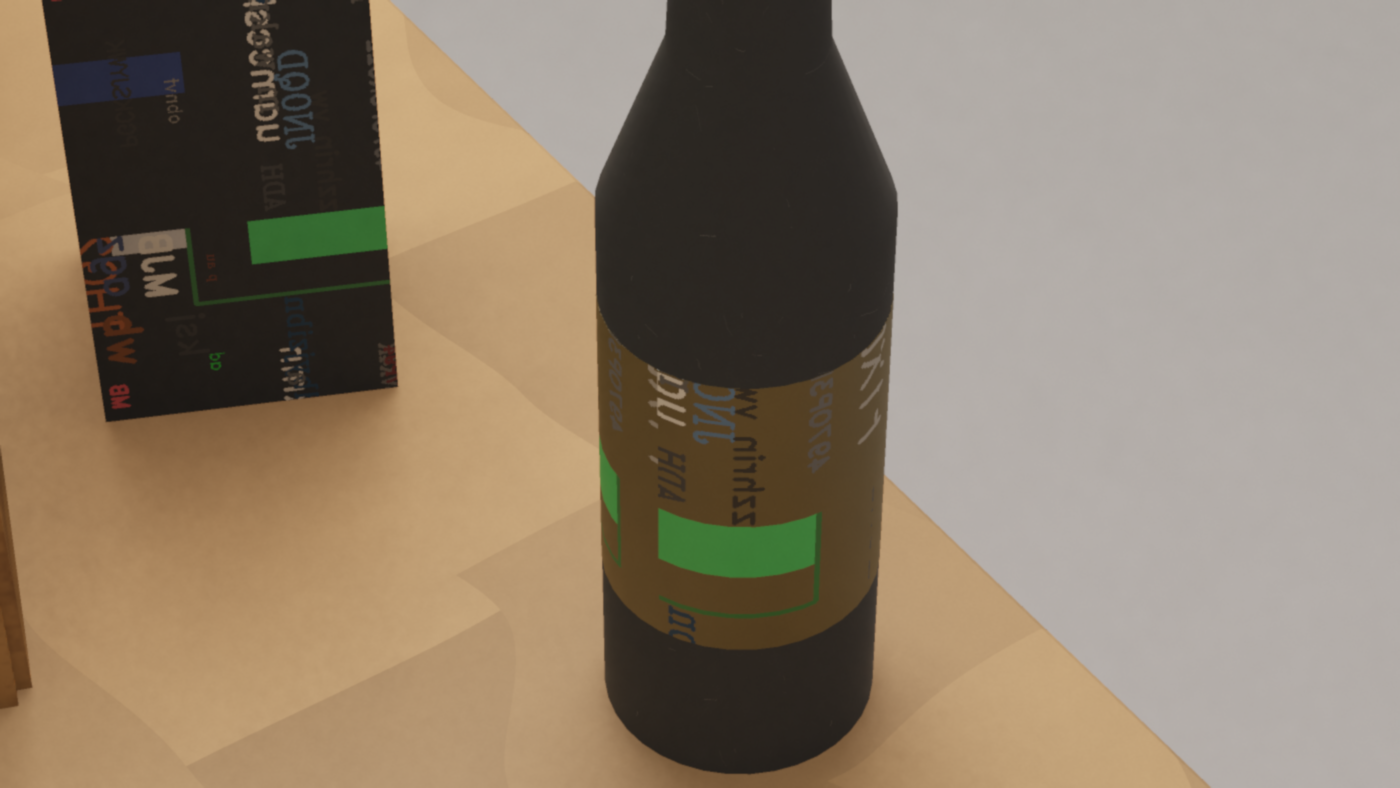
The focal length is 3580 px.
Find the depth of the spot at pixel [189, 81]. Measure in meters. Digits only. 0.79
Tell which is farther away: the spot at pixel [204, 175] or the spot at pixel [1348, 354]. spot at pixel [1348, 354]
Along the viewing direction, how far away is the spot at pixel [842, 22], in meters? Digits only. 2.07
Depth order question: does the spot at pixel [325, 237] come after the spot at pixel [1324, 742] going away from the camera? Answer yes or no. no
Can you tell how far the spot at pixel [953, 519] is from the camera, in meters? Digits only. 1.78
